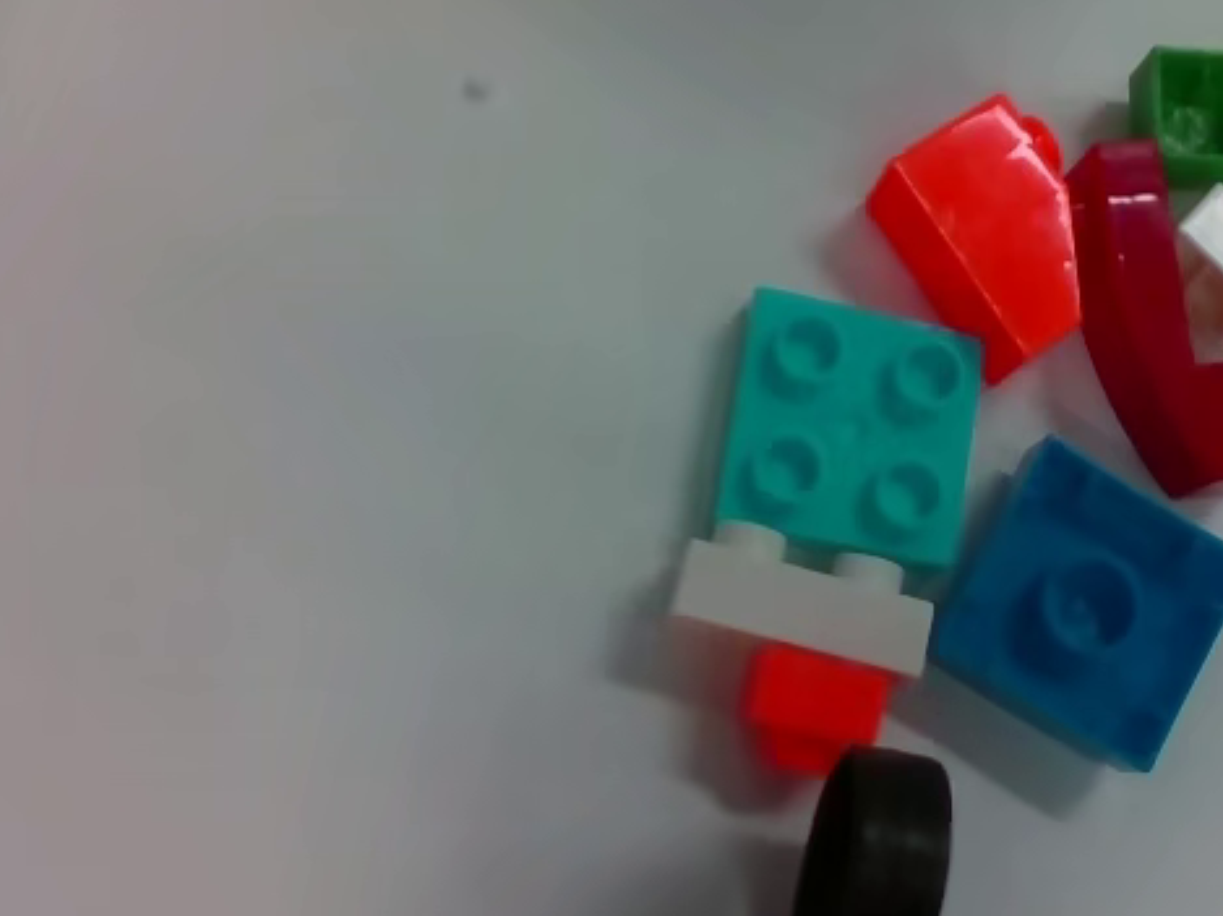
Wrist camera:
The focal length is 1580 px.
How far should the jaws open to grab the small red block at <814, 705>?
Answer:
1.7 cm
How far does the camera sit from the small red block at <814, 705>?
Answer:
19.3 cm
